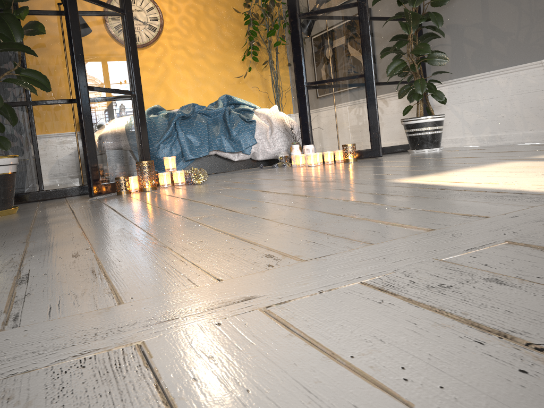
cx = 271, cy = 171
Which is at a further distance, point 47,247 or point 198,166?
point 198,166

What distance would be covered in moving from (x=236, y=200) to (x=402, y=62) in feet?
7.68

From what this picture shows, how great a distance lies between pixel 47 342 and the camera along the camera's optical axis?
1.90ft

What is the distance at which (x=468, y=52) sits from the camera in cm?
399

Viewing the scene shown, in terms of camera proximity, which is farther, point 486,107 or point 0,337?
point 486,107

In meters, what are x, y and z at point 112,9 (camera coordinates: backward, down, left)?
(-3.09, -1.07, 1.05)

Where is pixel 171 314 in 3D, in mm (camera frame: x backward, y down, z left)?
(-635, 192, 136)

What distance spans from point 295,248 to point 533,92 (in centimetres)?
328

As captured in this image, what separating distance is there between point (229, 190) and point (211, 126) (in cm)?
183

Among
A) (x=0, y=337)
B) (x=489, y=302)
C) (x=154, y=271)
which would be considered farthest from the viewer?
(x=154, y=271)

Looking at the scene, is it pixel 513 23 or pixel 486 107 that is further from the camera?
pixel 486 107

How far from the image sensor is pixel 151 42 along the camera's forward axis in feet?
19.4

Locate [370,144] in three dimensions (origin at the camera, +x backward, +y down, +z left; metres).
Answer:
(-3.72, -0.21, -0.78)

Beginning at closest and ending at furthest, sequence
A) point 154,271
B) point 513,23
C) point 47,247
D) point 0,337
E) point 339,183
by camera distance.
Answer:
1. point 0,337
2. point 154,271
3. point 47,247
4. point 339,183
5. point 513,23

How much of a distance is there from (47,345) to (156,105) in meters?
3.89

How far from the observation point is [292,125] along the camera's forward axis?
4423 mm

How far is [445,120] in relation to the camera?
4.30 meters

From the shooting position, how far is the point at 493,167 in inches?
83.6

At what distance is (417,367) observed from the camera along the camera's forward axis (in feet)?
1.40

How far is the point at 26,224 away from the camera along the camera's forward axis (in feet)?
6.12

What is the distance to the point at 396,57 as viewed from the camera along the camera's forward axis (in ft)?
13.3

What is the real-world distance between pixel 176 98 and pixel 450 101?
3.43 metres

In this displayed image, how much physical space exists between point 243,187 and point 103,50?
1.37 m
